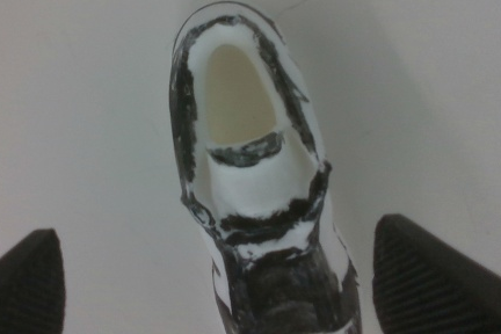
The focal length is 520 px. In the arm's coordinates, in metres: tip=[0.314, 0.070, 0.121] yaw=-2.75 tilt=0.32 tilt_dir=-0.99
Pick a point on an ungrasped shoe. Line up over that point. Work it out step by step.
Ungrasped shoe: at (255, 159)
Where the gripper would land: (231, 215)
Offset right in the image ≈ 0.007 m
Offset up in the image ≈ 0.018 m
Image right, in the arm's axes = (cos(yaw), sin(yaw)) = (cos(-2.75), sin(-2.75)) = (-0.924, -0.382)
Image up, in the arm's axes = (-sin(yaw), cos(yaw)) = (0.382, -0.924)
Move = offset right × image right + offset up × image up = 0.007 × (-0.924, -0.382) + 0.018 × (0.382, -0.924) = (0.000, -0.019) m
Goal = tip + move = (0.314, 0.070) + (0.000, -0.019) = (0.314, 0.051) m
Length of the move = √(0.000² + (-0.019)²) = 0.019 m
Lined up before the move (within 0.02 m)? 0.019 < 0.02, so yes
